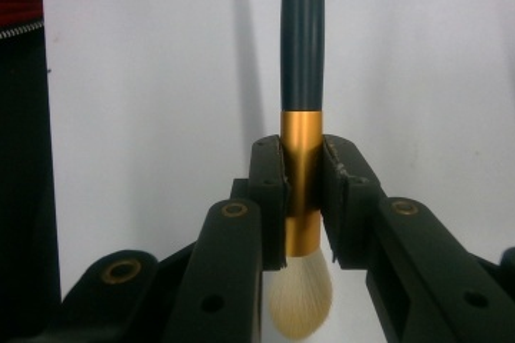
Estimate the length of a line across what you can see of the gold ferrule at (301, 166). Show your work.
Real span ~ 4.4 cm
Edge pixels: (301, 112), (301, 255)
Apparent span = 255 - 112 = 143 px
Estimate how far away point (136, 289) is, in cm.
5.5
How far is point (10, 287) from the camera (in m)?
0.169
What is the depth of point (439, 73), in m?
0.172
